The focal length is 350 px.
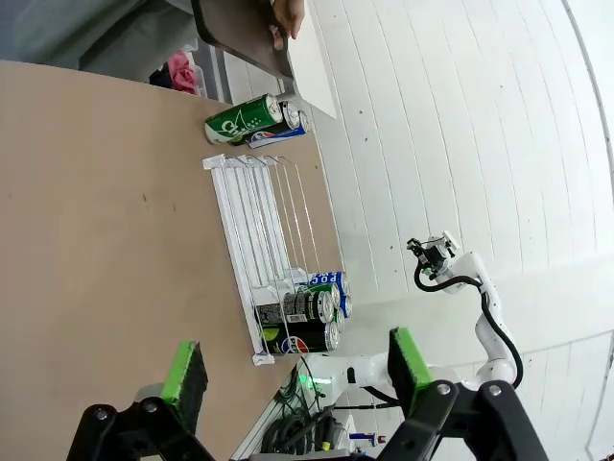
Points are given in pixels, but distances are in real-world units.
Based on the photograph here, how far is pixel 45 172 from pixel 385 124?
2013mm

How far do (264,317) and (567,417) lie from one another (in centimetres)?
284.0

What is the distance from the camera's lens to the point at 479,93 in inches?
73.18

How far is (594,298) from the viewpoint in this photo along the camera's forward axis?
5.698 ft

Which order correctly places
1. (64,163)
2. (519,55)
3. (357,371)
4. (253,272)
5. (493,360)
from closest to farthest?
(64,163) < (253,272) < (493,360) < (357,371) < (519,55)

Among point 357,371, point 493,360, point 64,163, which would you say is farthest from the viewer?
point 357,371

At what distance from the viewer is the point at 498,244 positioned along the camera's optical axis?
1.932 meters

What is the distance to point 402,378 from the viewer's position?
0.118 m

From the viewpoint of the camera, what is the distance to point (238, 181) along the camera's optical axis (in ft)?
2.127

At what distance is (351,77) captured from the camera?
202.8 centimetres

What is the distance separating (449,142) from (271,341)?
1811mm

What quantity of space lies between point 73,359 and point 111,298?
88 mm

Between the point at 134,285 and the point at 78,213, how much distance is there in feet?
0.369

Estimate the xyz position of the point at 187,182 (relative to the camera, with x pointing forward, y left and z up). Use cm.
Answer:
(51.4, 18.2, 7.9)

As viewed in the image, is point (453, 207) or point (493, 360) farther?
point (453, 207)

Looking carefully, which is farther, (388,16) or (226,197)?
(388,16)

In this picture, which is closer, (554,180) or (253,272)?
(253,272)

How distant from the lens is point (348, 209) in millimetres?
2190

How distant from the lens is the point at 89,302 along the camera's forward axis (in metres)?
0.317

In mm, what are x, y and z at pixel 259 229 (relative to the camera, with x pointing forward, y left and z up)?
(700, 92, 10)

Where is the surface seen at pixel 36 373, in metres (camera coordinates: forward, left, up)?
(0.236, 0.251, -0.130)

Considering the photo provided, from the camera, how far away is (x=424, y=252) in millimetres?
1094

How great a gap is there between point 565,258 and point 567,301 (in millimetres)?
287
